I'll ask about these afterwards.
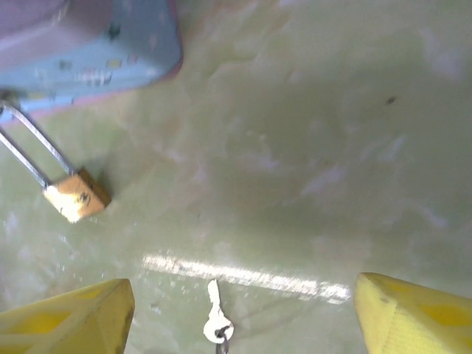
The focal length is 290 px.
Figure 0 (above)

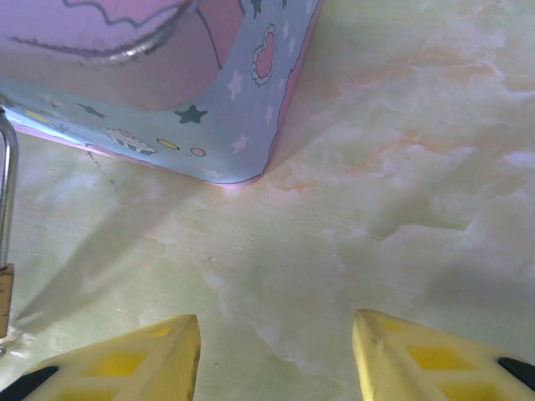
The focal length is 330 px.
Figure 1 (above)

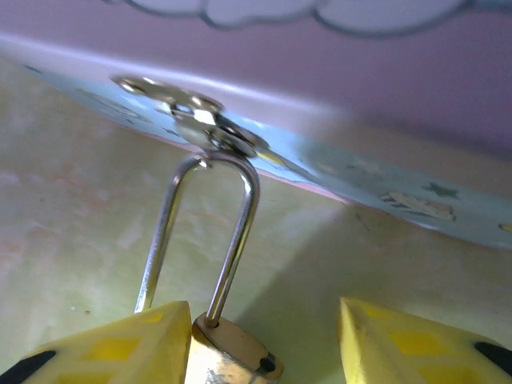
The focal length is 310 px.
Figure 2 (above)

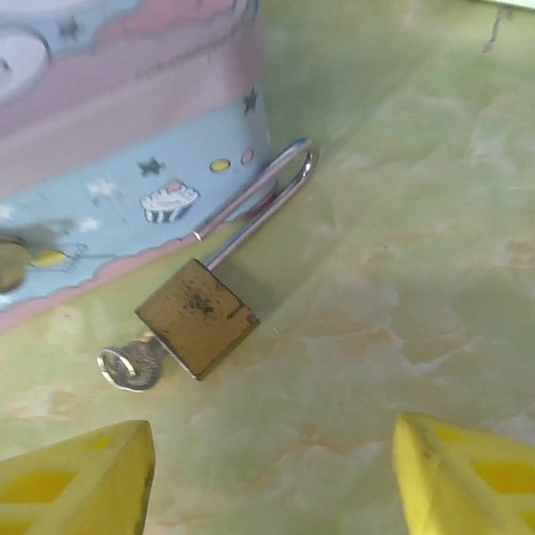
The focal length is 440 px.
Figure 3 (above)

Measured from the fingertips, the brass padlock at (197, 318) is 4.9 centimeters away.
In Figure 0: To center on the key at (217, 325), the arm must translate left.
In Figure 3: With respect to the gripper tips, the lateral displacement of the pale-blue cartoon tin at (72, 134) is 4.1 centimeters to the left.
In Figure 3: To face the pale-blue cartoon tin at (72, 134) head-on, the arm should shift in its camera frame up.
